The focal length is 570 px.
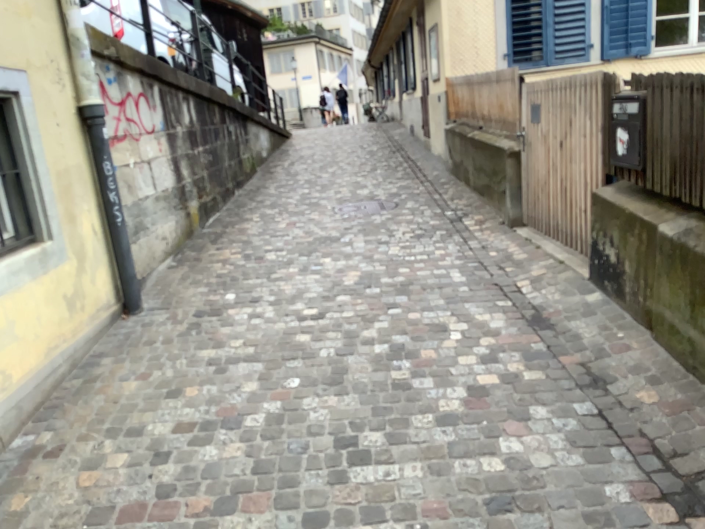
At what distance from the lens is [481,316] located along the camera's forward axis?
133 inches

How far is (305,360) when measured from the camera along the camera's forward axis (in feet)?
9.92

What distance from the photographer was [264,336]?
11.0ft

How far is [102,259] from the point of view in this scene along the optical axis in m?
3.66

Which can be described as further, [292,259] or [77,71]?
[292,259]

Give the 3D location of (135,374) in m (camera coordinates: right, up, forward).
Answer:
(-1.12, -0.58, 3.05)

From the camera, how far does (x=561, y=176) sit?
408 cm

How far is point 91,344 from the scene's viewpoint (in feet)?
11.1

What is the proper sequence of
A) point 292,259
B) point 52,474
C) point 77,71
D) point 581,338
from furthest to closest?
point 292,259 > point 77,71 > point 581,338 > point 52,474

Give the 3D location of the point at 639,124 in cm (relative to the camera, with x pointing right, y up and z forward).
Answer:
(151, 73, 297)

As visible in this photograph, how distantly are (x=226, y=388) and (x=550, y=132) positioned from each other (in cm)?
294

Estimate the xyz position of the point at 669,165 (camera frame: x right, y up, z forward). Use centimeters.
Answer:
(151, 47, 269)

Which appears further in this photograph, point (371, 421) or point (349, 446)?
point (371, 421)

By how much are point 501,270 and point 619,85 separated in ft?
4.83

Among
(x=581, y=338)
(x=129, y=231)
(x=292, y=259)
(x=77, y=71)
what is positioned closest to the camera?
(x=581, y=338)

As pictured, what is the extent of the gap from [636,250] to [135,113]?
3.78 meters

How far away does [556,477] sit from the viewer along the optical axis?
205 centimetres

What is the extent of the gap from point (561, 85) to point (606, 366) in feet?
6.71

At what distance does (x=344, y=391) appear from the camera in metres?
2.71

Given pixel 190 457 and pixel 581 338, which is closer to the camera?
pixel 190 457

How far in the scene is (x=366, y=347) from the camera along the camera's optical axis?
3121 mm

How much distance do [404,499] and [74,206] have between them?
2533mm

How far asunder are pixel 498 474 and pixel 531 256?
8.22 ft
